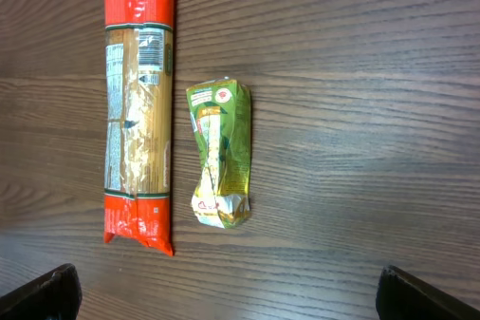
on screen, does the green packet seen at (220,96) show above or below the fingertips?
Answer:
above
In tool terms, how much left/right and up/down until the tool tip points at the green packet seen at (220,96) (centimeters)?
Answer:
left by 0.7; up by 1.5
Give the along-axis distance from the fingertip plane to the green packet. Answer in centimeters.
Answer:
21.1
